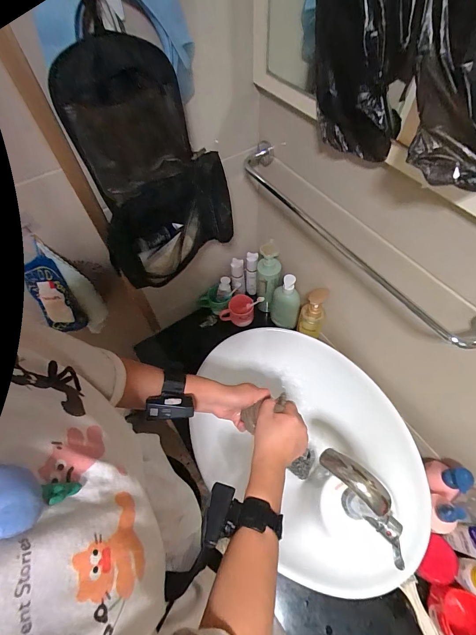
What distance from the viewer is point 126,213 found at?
59.4 centimetres

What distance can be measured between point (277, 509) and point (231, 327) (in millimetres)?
612

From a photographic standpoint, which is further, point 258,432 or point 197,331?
point 197,331

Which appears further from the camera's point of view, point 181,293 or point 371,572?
point 181,293

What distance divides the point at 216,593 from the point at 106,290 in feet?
2.530

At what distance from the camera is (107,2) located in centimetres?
41.2

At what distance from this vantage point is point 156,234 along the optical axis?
0.638 meters

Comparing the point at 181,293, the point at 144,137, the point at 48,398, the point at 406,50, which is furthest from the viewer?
the point at 181,293

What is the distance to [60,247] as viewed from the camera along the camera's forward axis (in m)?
0.814

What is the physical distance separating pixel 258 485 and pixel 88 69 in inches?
24.59

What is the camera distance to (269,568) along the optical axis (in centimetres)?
35.0

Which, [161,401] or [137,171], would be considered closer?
[161,401]

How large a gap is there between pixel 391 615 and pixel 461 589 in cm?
13.9

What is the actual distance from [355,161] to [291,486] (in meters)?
0.669

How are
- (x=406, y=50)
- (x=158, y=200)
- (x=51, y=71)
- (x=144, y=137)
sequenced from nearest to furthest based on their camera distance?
(x=406, y=50)
(x=51, y=71)
(x=144, y=137)
(x=158, y=200)

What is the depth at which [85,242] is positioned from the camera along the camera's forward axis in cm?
81.0

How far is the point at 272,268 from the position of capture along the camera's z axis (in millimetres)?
836

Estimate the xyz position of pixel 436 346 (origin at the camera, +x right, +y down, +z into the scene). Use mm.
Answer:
(452, 66, 706)

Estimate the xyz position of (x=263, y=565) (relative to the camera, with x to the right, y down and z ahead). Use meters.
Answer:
(0.028, 0.279, 0.349)

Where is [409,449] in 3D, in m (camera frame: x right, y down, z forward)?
(0.368, 0.282, 0.666)

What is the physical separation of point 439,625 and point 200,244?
2.823ft

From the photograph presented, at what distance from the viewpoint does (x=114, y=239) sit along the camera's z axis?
61.8 cm

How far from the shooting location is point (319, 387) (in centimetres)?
80.3
